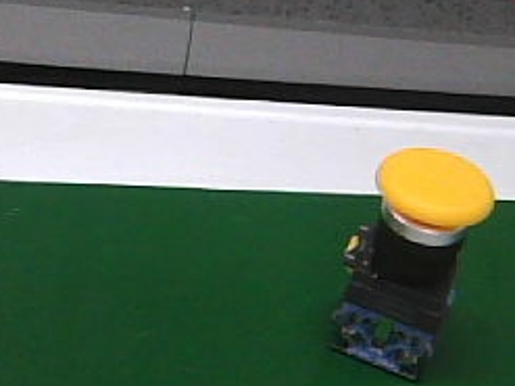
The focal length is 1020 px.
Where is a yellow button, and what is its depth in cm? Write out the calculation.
Position in the image: (432, 186)
Endpoints: (380, 188), (493, 188)
Apparent size = 493 − 380 = 113 px
True size ≈ 3.6 cm
Distance from the camera = focal length × true size / apparent size = 1020 × 3.6 / 113 = 32.5 cm
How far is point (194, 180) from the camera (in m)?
0.550
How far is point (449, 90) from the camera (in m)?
0.635
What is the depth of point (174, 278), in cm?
38.8
